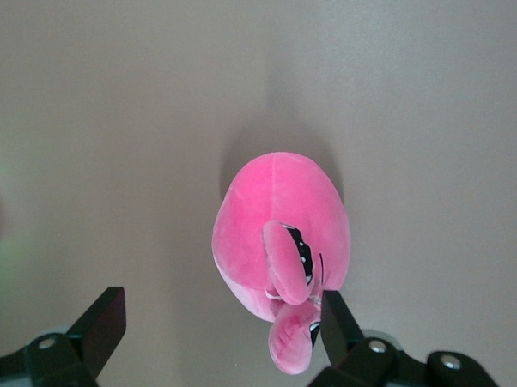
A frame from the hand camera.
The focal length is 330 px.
What's the left-right separation from the fingertips to the pink toy at column 281, row 240 in mm? A rough figure will do. Tell me briefly.
Answer: It comes to 37mm right.
how far in front of the tool tip is the pink toy at column 281, row 240, along the approach
[mm] A rough figure will do. Tell me briefly.
Answer: The pink toy at column 281, row 240: 84mm.
In the camera on the hand, the pink toy at column 281, row 240 is how much up or down from the gripper center line in mm? A rough figure will do. Tell me briefly.
Answer: Go 13mm up.
